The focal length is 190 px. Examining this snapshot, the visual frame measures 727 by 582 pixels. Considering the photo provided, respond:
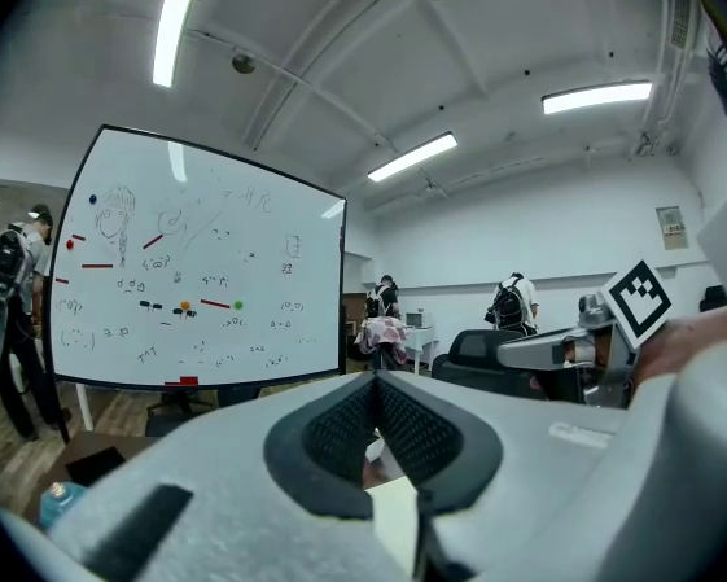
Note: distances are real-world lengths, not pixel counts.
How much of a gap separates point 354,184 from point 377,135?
1.381 metres

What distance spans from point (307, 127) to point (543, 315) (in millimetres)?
4442

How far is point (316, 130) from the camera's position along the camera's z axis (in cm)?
233.5

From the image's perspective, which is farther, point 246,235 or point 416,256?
point 416,256

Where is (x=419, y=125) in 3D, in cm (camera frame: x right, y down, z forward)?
(77.1, -229.7, 213.0)

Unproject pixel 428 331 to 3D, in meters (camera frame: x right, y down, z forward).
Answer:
(1.073, 0.678, 3.152)

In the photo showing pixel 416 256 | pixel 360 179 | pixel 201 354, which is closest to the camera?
pixel 201 354

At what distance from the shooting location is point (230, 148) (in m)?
2.136

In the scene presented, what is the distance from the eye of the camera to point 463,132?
6.870ft

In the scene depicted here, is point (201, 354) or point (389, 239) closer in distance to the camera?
point (201, 354)

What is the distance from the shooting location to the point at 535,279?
2.317 metres

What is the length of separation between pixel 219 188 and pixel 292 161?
3024 mm

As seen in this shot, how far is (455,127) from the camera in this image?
203.8 centimetres

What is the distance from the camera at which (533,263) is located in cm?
235.1

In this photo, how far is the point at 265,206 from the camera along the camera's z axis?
0.731 m

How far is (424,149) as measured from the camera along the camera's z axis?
6.046 ft

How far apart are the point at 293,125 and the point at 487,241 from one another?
138.82 inches
